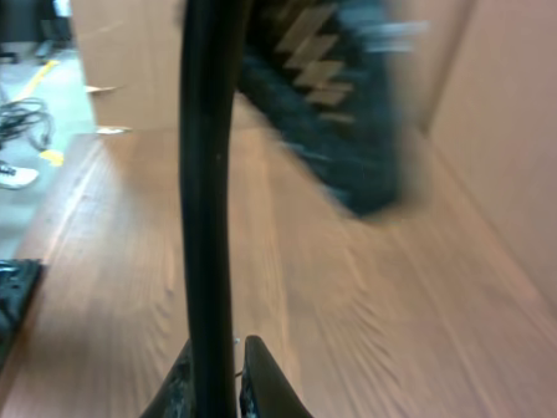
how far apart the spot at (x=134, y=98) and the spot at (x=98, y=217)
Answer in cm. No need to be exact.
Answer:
31cm
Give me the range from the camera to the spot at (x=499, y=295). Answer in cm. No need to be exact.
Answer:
63cm
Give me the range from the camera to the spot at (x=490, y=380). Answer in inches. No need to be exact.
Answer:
21in
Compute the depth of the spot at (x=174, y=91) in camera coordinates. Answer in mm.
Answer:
871mm
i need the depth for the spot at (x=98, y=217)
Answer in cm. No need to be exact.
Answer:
69cm
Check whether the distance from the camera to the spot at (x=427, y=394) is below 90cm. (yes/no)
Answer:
yes
